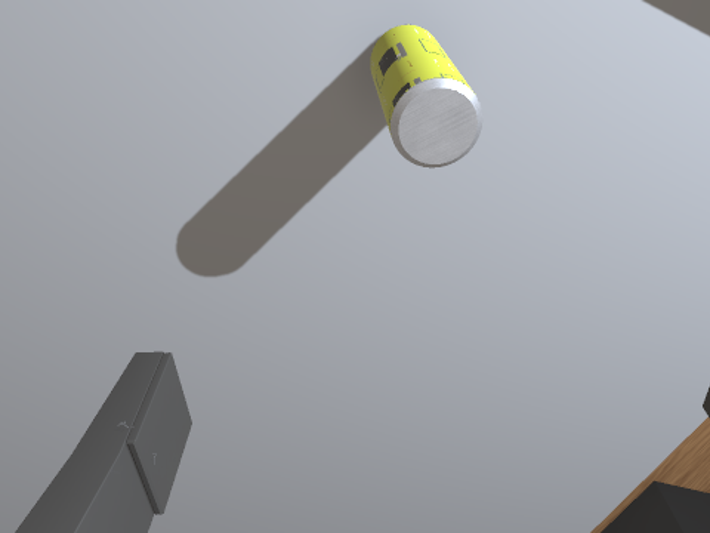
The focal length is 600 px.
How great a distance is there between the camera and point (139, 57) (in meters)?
0.43

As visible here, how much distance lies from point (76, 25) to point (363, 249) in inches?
10.87

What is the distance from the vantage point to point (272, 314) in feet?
1.88

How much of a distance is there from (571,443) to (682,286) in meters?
0.24

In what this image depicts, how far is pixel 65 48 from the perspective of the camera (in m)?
0.43

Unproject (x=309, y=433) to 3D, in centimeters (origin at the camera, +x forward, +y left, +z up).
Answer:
(66.9, 5.0, -18.5)

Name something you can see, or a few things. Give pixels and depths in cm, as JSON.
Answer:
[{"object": "can", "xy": [423, 98], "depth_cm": 32.6}]

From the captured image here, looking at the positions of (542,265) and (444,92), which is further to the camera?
(542,265)

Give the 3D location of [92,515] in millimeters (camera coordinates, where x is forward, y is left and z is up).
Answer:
(73, 31, -30)

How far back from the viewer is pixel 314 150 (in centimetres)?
48.2

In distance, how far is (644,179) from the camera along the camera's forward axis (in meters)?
0.52

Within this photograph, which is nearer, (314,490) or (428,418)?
(428,418)

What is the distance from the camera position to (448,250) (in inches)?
21.47

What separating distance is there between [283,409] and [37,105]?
14.54 inches

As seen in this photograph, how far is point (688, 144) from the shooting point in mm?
501

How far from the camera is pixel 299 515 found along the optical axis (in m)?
0.75

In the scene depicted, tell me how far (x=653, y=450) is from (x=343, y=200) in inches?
20.70

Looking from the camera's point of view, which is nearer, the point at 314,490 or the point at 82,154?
the point at 82,154
